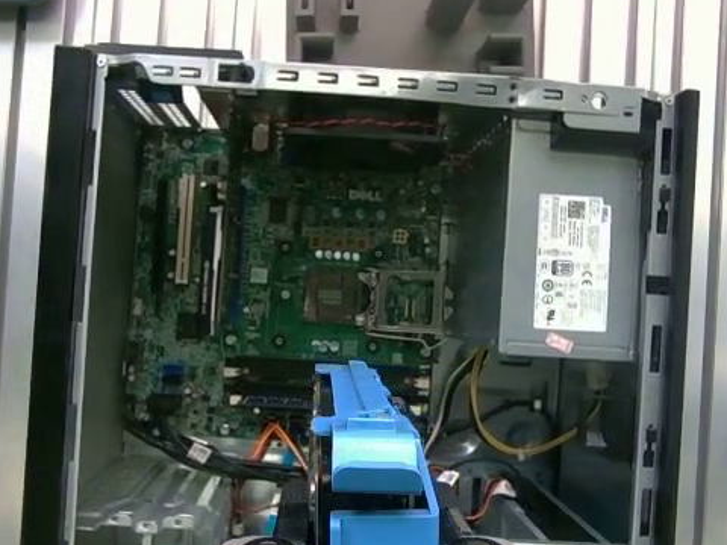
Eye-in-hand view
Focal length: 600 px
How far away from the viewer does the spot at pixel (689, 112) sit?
Roughly 347 mm.
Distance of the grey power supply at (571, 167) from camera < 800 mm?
Yes
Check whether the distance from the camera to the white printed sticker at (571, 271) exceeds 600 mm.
No
